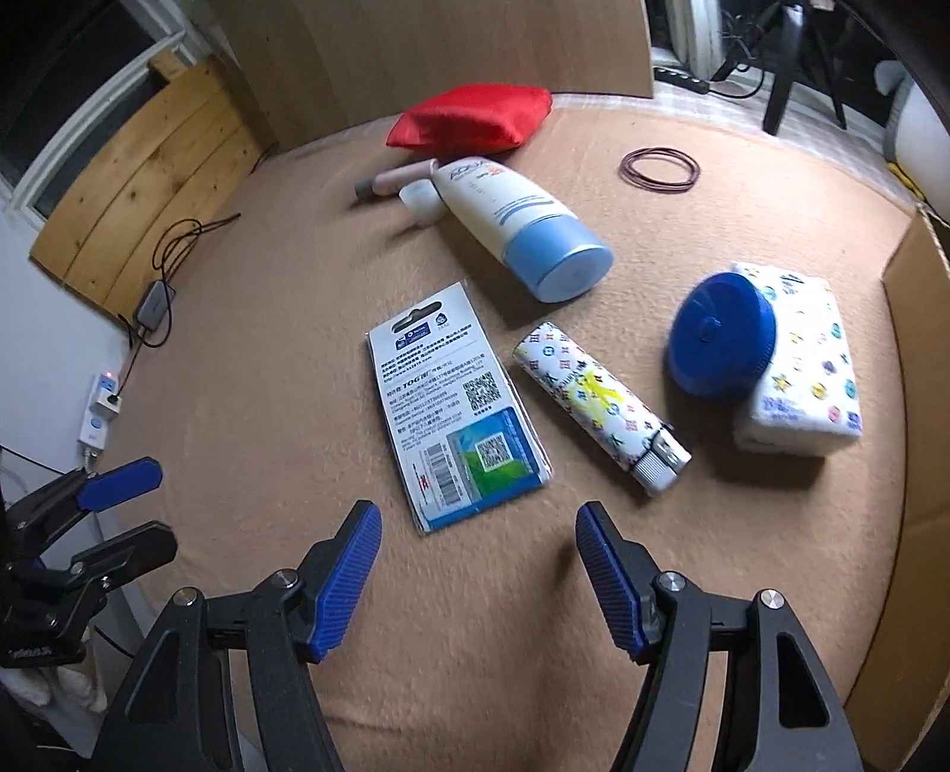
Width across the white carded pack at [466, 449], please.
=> about 56 mm
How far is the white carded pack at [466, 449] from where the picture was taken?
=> about 145 mm
